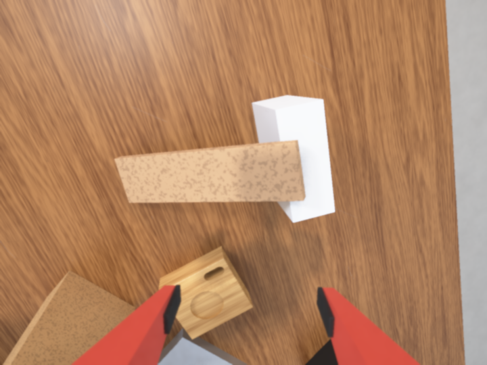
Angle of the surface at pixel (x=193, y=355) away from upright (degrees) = 90
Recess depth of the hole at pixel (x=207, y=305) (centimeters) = 0.4
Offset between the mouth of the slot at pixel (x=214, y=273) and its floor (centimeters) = 1.3
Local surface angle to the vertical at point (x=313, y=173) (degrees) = 90
